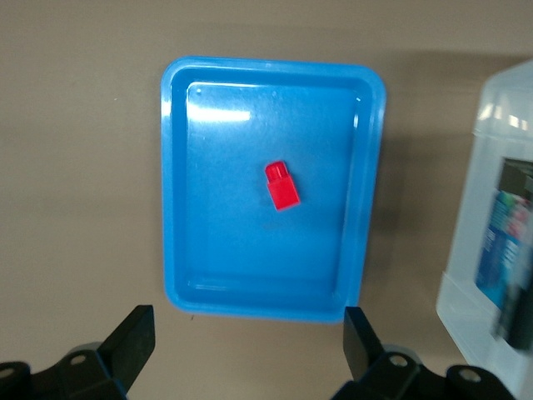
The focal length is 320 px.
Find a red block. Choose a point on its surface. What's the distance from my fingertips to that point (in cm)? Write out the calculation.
Where the fingertips would meet: pixel (248, 325), depth ≈ 16.4 cm
Red block: pixel (281, 183), depth ≈ 39.2 cm
Ahead = object depth - fingertip depth = 39.2 - 16.4 = 22.8 cm
Right of the fingertips ≈ 2.6 cm
Down from the fingertips ≈ -8.6 cm
Straight-line distance = √(ahead² + right² + down²) = √(22.8² + 2.6² + (-8.6)²) = 24.5 cm
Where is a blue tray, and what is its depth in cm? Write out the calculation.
Pixel: (175, 167)
Edge pixels: (261, 317), (274, 60)
Span in the image = √((274 - 261)² + (317 - 60)²) = 257 px
Physical span ≈ 32.8 cm
Distance from the camera = focal length × physical span / span in the image = 320 × 32.8 / 257 = 40.8 cm
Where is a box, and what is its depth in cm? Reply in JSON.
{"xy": [466, 275], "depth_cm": 39.3}
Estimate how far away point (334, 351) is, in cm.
48.4
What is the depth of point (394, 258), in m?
0.45
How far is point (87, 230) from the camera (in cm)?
44.9
